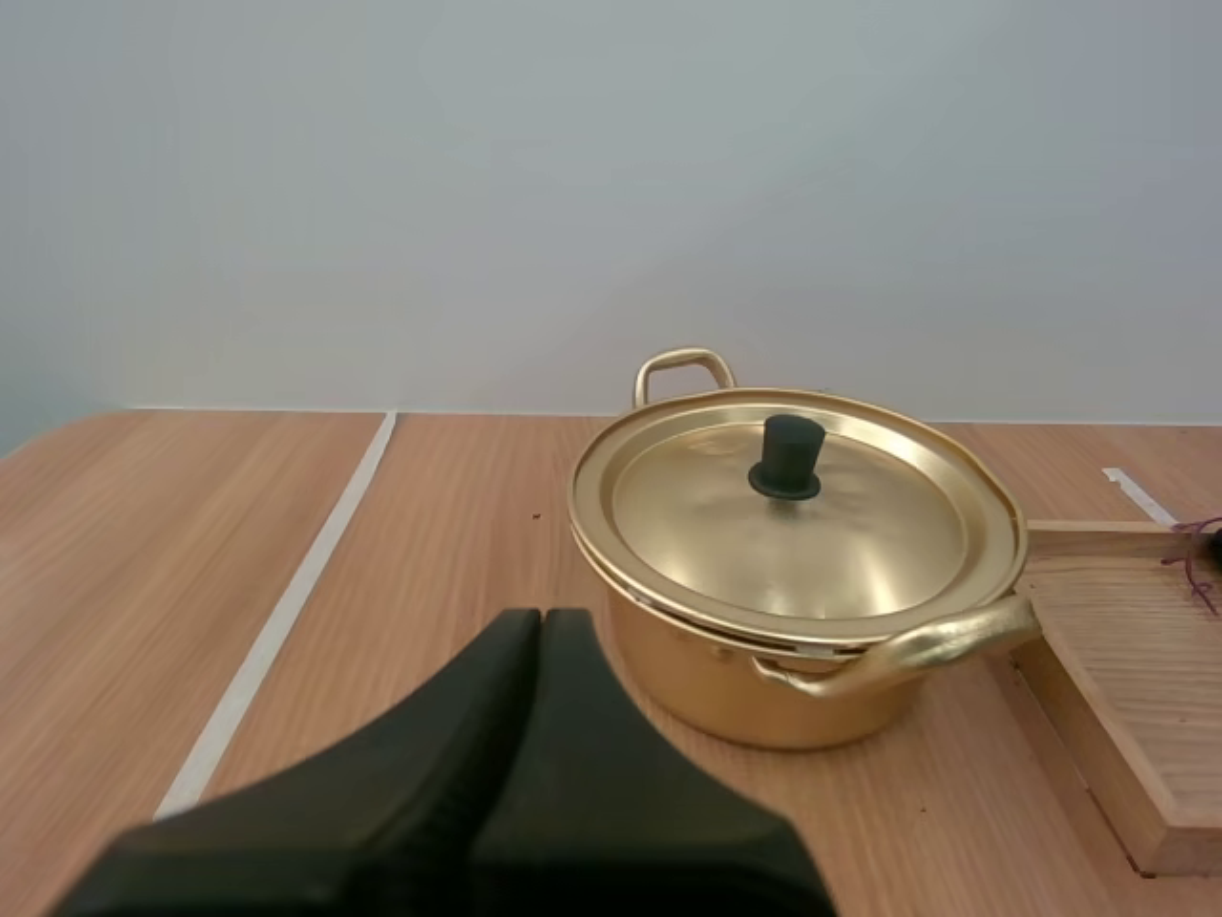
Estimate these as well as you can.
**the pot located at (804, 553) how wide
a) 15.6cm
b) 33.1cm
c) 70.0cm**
a

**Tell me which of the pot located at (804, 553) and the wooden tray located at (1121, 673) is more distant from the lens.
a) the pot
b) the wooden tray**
b

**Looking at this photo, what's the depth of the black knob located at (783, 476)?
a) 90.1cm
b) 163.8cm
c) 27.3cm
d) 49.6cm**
c

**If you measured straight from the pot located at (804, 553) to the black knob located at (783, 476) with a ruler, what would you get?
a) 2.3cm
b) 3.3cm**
b

